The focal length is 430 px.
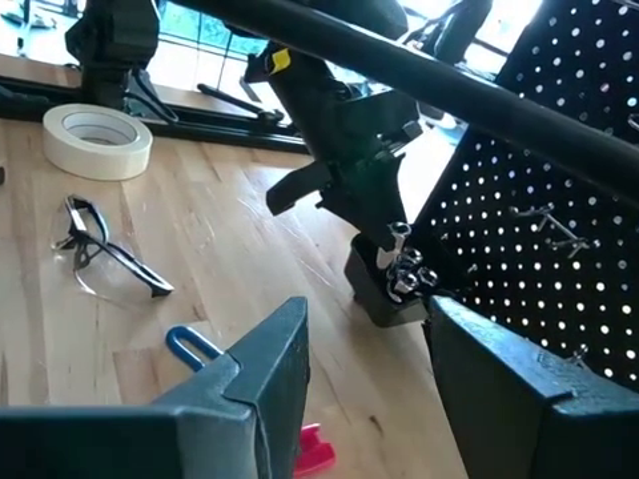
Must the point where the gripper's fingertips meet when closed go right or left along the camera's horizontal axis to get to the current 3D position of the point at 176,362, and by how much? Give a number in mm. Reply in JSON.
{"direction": "left", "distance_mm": 133}

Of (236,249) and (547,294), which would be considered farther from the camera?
(236,249)

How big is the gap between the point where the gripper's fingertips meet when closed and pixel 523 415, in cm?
5.0

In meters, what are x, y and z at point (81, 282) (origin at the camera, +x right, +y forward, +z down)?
(-0.211, 0.387, 0.039)

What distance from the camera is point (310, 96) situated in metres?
0.356

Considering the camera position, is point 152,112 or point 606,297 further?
point 152,112

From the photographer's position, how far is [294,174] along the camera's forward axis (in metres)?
0.331

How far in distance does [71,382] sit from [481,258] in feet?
1.250

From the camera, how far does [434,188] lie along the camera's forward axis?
1.602 feet

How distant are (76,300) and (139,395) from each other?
10.8 cm

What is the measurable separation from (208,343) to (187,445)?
36.2 cm

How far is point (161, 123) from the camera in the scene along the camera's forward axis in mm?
632

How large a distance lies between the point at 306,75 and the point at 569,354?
331 mm

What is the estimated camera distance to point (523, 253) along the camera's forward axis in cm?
40.1

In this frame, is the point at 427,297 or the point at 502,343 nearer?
the point at 502,343

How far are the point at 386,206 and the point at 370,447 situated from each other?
0.211 metres

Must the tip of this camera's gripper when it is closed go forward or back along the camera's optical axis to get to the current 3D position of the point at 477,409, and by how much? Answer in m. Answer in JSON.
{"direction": "back", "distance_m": 0.031}

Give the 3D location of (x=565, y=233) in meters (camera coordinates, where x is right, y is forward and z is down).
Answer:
(0.212, 0.363, -0.005)

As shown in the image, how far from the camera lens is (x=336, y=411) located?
38.3cm

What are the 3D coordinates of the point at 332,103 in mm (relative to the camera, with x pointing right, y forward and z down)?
(11, 350, -111)

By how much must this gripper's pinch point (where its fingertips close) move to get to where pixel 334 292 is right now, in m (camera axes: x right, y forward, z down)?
(0.005, 0.405, 0.043)

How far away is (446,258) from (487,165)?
0.107 metres

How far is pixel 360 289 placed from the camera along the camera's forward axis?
0.441 m

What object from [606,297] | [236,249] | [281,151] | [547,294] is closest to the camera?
[606,297]

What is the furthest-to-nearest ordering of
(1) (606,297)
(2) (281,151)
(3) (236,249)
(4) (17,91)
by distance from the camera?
(2) (281,151) → (4) (17,91) → (3) (236,249) → (1) (606,297)

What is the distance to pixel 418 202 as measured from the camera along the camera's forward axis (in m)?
0.805

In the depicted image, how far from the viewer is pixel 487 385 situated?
2.87 inches
